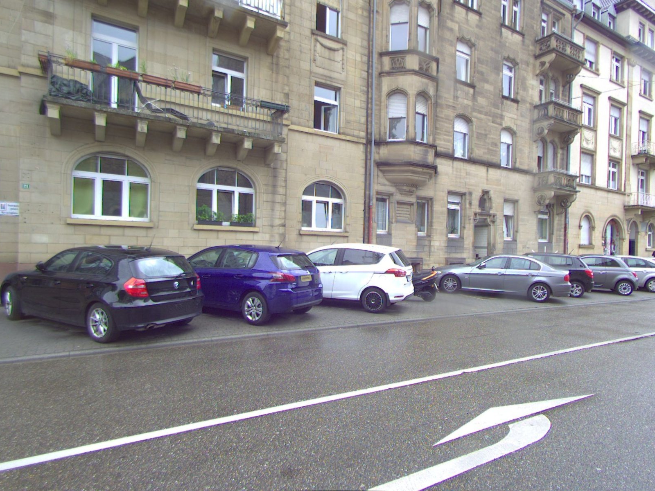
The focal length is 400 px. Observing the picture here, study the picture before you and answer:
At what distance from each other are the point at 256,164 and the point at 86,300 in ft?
27.5

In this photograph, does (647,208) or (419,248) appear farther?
(647,208)

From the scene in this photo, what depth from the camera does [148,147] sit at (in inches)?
480

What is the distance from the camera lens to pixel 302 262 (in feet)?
26.9

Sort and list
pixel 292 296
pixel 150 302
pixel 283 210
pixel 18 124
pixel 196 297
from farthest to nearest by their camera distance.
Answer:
pixel 283 210
pixel 18 124
pixel 292 296
pixel 196 297
pixel 150 302

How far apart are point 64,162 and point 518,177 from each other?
67.9 feet

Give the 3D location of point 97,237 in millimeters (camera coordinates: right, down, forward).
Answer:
(-6490, -222, 11581)

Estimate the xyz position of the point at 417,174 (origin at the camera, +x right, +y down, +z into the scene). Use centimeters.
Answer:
(386, -293, 1715)

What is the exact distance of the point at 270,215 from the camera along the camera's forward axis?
1418 cm

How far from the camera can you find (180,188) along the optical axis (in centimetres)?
1263

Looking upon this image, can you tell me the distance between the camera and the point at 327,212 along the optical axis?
16132mm

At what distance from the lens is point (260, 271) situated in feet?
25.7

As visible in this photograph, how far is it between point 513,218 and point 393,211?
28.1 feet

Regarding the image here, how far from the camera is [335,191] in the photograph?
16.8 m

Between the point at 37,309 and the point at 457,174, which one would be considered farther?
the point at 457,174

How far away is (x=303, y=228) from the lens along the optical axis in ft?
49.9

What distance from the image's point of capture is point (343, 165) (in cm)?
1617

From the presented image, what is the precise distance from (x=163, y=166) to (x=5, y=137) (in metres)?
3.81

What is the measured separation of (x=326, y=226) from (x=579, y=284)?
31.3ft

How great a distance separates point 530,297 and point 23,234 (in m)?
14.7

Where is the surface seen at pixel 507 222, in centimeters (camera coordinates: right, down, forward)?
(1001, -122, 2213)

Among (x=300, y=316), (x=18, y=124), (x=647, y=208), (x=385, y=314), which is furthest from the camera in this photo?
(x=647, y=208)

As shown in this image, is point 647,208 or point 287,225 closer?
point 287,225
